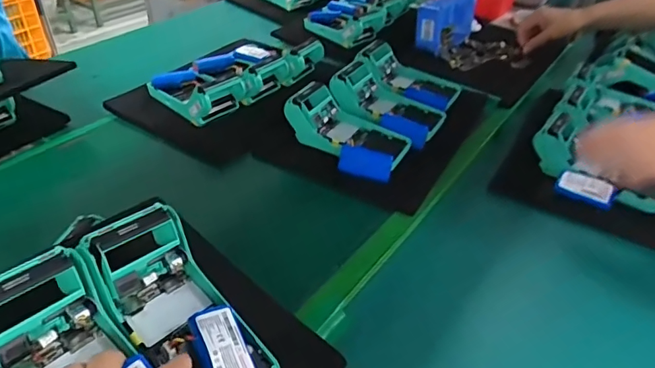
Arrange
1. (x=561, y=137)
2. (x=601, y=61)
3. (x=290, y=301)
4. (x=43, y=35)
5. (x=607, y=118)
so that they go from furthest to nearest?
(x=43, y=35) → (x=601, y=61) → (x=607, y=118) → (x=561, y=137) → (x=290, y=301)

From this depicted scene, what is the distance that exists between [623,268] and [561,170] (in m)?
0.147

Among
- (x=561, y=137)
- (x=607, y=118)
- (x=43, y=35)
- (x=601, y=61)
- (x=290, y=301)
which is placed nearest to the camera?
(x=290, y=301)

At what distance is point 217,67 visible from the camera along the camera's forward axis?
777mm

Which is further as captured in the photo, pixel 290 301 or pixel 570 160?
pixel 570 160

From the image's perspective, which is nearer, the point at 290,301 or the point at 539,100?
the point at 290,301

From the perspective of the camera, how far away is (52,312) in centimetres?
31.2

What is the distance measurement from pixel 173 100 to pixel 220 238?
24.3 cm

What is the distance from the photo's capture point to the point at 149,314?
372 millimetres

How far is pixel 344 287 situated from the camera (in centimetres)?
49.4

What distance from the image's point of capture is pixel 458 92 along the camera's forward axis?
77.4cm

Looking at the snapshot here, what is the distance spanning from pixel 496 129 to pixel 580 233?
22.2 cm

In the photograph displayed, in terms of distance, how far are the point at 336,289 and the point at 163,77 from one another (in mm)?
451

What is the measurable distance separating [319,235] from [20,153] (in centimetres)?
43.5

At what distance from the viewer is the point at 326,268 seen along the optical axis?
1.841ft

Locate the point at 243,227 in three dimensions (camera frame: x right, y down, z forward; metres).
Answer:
(-0.109, 0.056, 0.601)

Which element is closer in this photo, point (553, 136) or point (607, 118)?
point (553, 136)

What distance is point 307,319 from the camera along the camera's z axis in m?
0.467

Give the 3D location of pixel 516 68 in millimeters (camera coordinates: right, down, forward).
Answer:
(358, -219, 901)

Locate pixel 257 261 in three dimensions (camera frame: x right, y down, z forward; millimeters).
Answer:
(-87, 96, 581)

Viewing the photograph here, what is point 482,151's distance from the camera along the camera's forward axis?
68.7cm

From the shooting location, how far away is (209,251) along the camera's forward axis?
42.8 cm

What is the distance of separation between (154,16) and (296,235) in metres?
1.646
